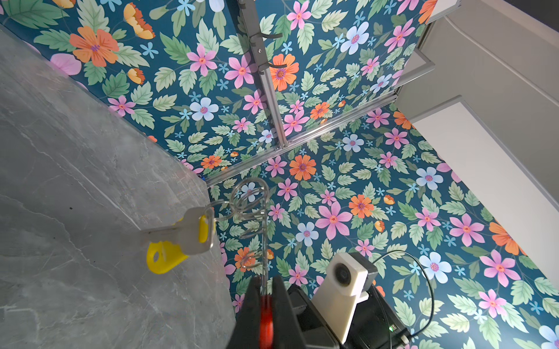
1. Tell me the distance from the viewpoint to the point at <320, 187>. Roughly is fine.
The point at <320, 187> has a depth from the camera of 0.83m.
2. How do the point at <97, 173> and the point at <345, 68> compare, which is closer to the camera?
The point at <97, 173> and the point at <345, 68> differ in depth, and the closer of them is the point at <97, 173>.
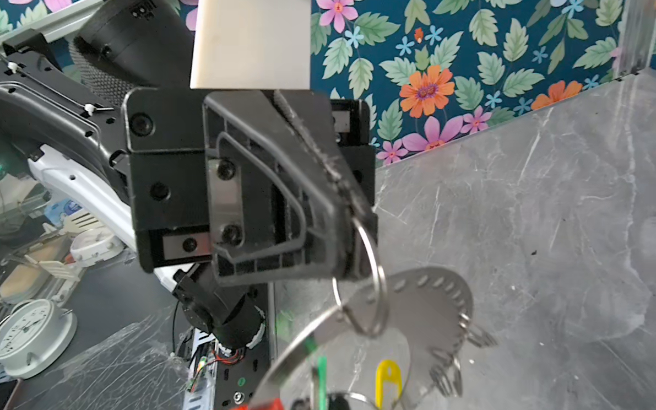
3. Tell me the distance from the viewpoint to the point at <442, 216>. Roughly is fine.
The point at <442, 216> has a depth from the camera of 0.57m.
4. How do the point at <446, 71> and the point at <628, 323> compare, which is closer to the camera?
The point at <446, 71> and the point at <628, 323> differ in depth, and the closer of them is the point at <628, 323>.
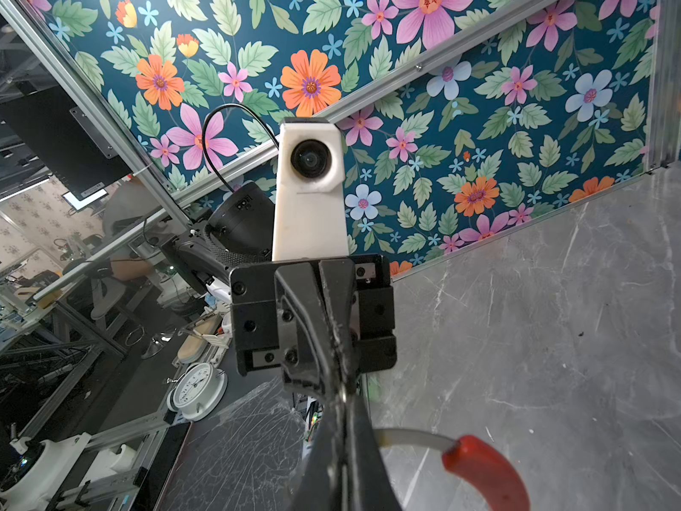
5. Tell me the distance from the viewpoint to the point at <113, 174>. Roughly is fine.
The point at <113, 174> has a depth from the camera of 0.71m.
